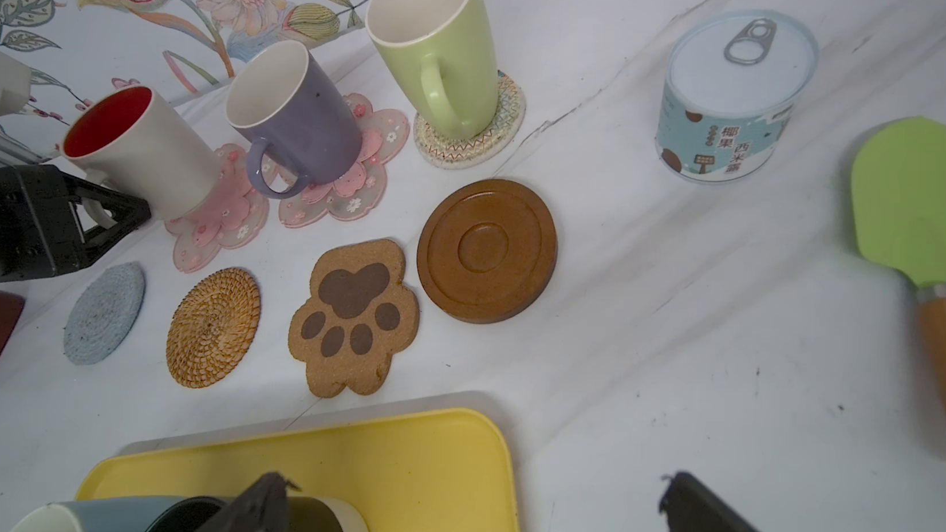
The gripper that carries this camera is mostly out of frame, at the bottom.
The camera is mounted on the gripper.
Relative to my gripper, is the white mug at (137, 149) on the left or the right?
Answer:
The white mug at (137, 149)? left.
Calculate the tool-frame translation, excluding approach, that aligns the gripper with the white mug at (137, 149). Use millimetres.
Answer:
The sideways and vertical offset from the gripper's axis to the white mug at (137, 149) is 263 millimetres to the left and 33 millimetres up.
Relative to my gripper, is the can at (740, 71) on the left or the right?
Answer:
The can at (740, 71)? right.
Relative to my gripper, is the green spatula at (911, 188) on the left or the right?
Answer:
The green spatula at (911, 188)? right.
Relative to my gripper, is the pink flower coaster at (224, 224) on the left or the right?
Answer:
The pink flower coaster at (224, 224)? left.
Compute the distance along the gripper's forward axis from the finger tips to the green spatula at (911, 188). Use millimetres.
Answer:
Estimated 151 millimetres.
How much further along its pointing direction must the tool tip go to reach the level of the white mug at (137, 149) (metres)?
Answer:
That'd be 0.258 metres.
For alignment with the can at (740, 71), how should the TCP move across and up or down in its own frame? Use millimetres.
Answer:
Aligning the claw with the can at (740, 71) in the tool frame takes 156 millimetres to the right and 86 millimetres up.
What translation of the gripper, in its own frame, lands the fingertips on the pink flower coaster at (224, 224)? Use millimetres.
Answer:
Shift 259 millimetres to the left, 52 millimetres down and 332 millimetres forward.
